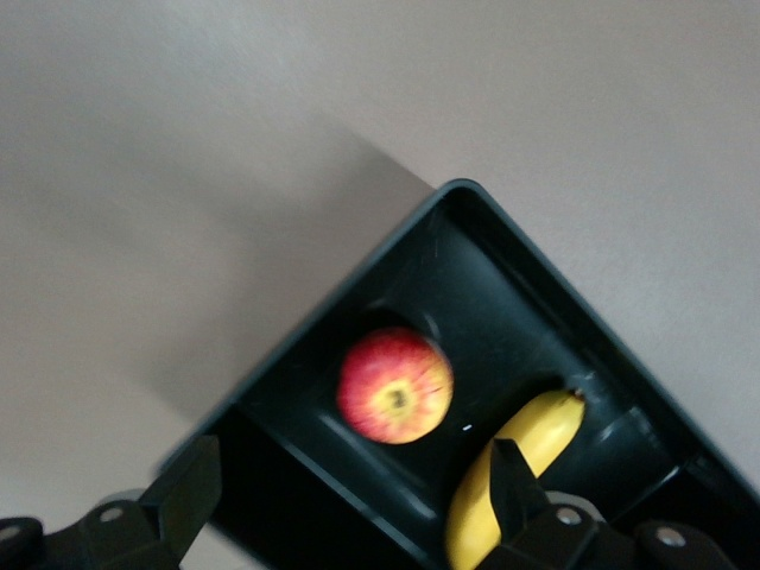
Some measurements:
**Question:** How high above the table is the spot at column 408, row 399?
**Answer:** Around 0.069 metres

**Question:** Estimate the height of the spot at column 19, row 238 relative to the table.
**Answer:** Around 0.000 metres

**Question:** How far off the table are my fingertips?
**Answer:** Around 0.182 metres

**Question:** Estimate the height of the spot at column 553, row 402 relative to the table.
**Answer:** Around 0.027 metres

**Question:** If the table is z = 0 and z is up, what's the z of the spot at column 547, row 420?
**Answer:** Around 0.034 metres

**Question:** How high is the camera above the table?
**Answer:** Around 0.326 metres

